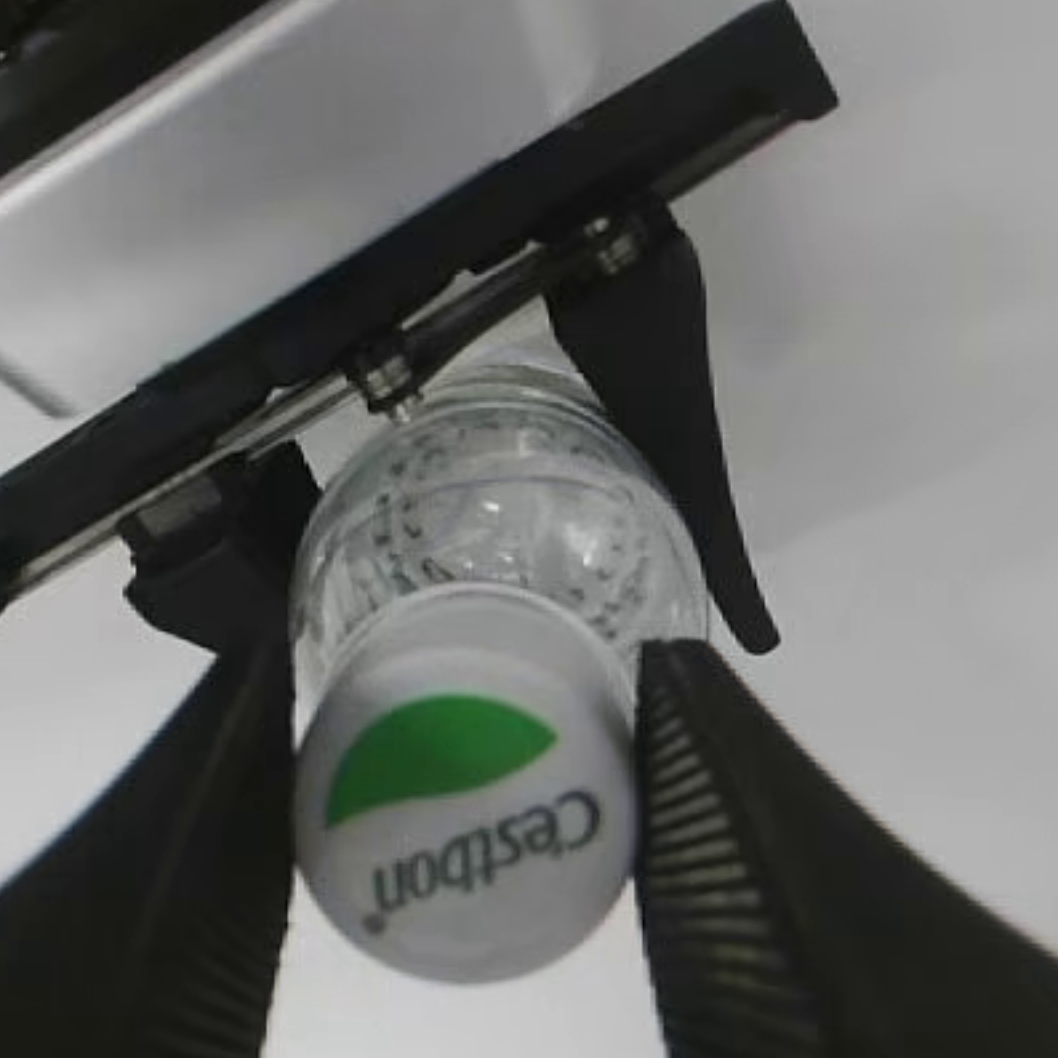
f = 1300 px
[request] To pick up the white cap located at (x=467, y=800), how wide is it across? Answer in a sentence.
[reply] For the white cap located at (x=467, y=800), the width is 2.7 cm.
